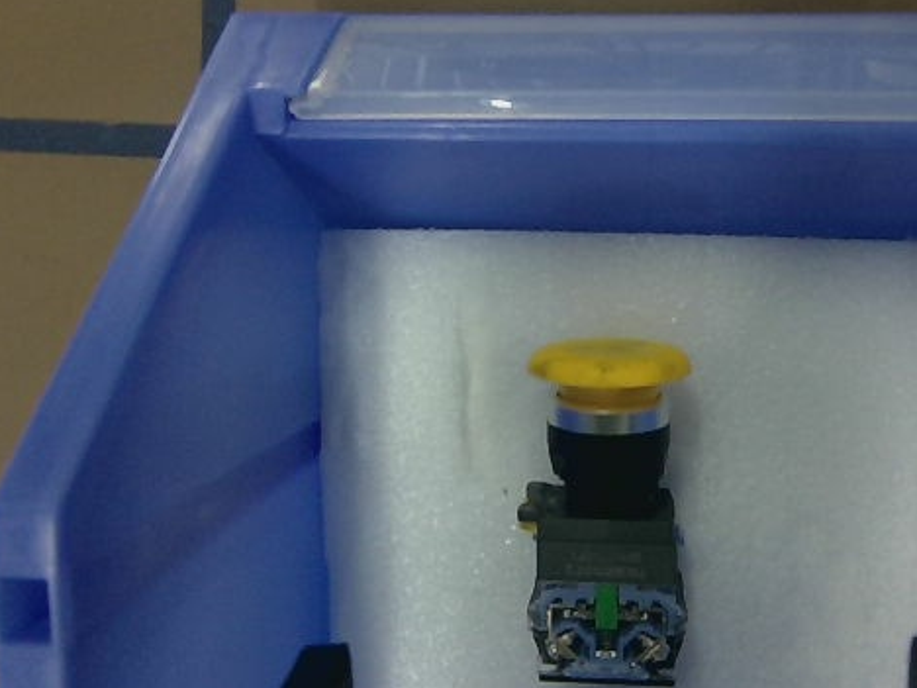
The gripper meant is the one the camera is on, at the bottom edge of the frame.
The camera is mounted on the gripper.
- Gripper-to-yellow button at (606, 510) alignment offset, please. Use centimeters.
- 0.0 cm to the left, 1.0 cm up
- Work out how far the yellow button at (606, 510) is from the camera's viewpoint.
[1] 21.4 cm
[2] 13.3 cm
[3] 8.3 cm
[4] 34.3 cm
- [1] 21.4 cm
